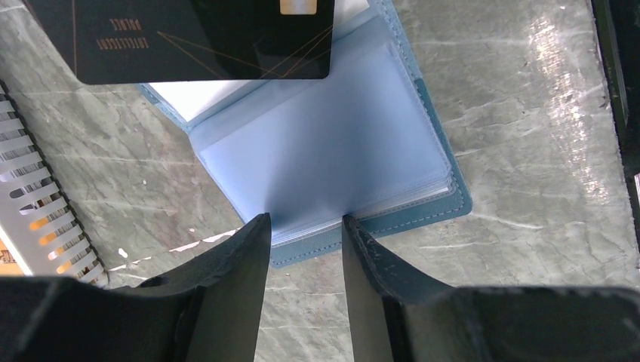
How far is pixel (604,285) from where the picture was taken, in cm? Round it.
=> approx. 14 cm
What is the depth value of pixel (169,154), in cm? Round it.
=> approx. 17 cm
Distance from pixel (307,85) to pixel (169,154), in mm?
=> approx. 90 mm
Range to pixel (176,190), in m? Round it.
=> approx. 0.17 m
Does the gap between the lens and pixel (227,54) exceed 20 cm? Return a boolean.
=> false
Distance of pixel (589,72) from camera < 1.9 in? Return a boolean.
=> false
